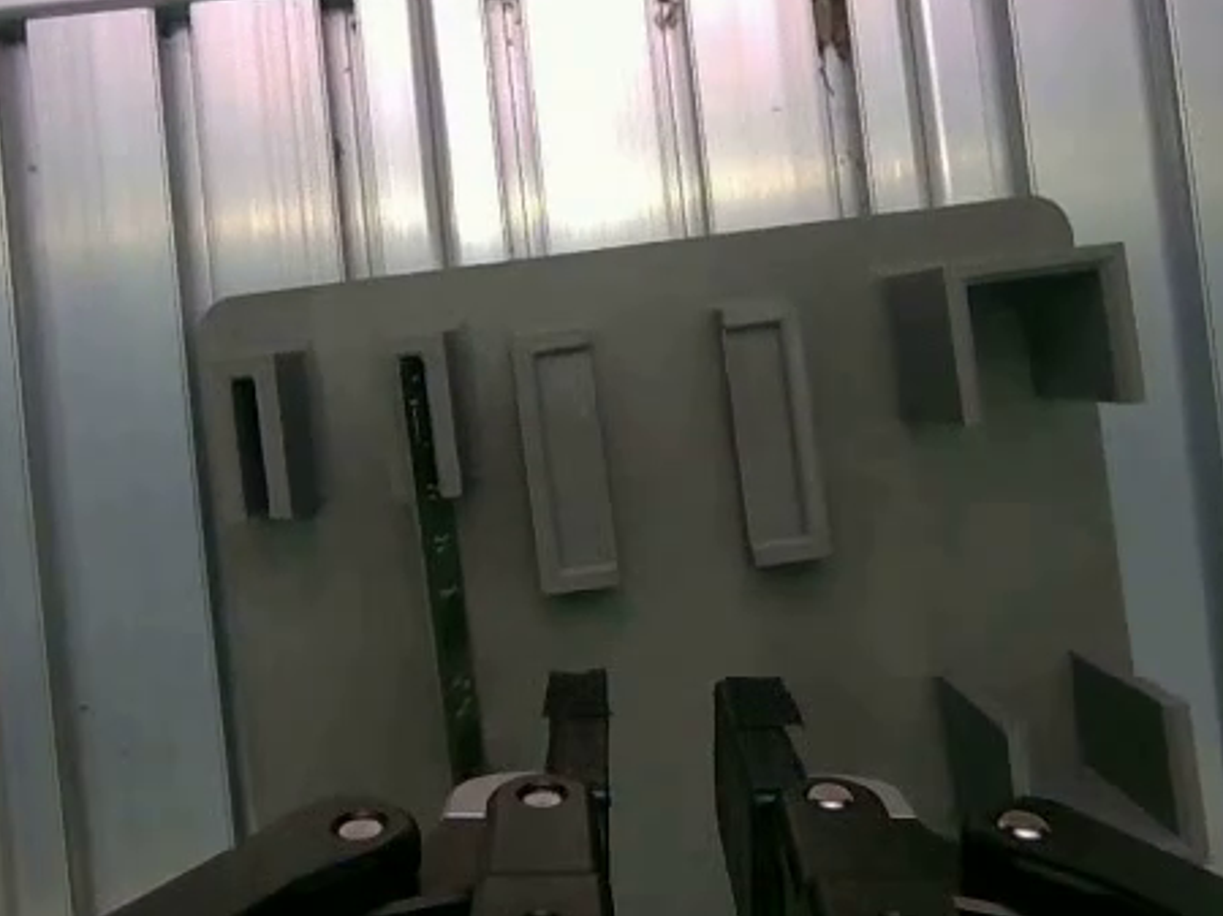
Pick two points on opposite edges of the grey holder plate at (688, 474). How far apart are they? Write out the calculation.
True size ≈ 20.7 cm
Opposite edges: (227, 645), (1111, 535)
Size in pixels = √((1111 − 227)² + (645 − 535)²) = 891 px
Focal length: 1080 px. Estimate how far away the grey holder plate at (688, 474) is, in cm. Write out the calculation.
Depth = focal length × true size ÷ size in pixels = 1080 × 20.7 ÷ 891 = 25.1 cm
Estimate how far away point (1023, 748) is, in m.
0.212
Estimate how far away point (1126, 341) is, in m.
0.215
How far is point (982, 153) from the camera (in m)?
0.262
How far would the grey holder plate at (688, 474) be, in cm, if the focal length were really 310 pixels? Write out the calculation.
Depth = focal length × true size ÷ size in pixels = 310 × 20.7 ÷ 891 = 7.2 cm
